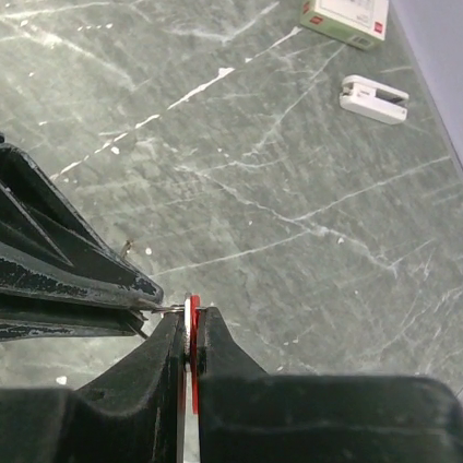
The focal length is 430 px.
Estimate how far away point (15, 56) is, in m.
0.409
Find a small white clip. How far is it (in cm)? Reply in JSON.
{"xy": [371, 98], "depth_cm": 55.8}
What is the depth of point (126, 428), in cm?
4.7
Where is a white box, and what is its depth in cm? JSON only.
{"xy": [356, 22], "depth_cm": 53.1}
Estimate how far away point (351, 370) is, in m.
0.594
